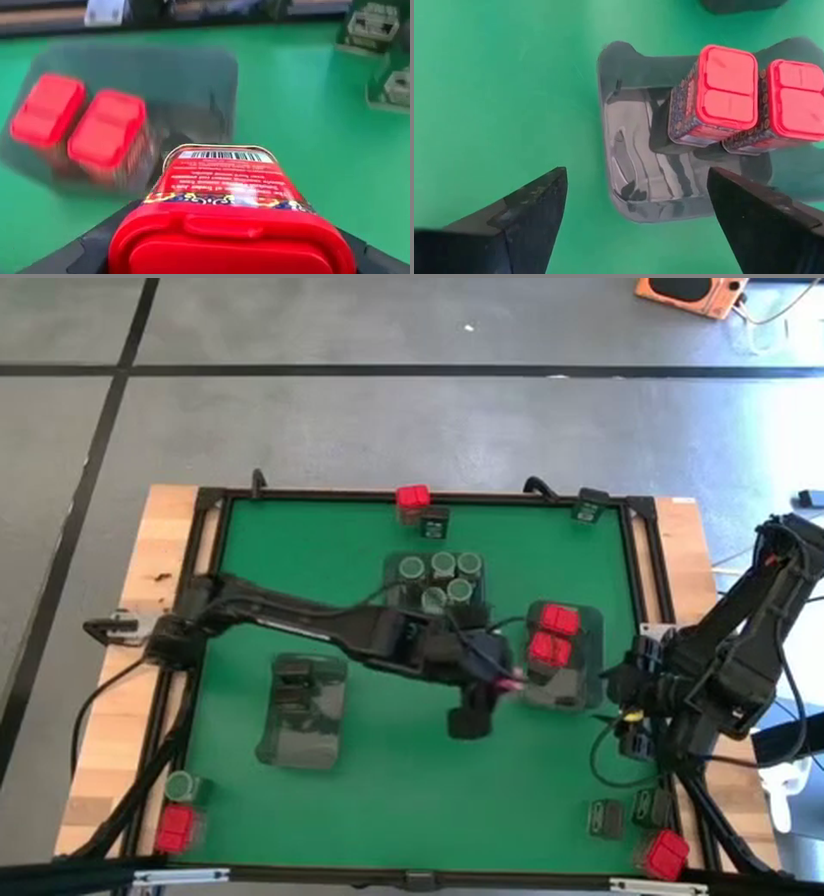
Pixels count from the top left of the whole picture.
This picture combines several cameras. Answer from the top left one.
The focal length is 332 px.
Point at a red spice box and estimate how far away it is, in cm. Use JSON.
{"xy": [230, 239], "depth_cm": 6.2}
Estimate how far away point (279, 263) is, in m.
0.061
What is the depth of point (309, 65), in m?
0.370
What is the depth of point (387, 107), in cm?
33.8
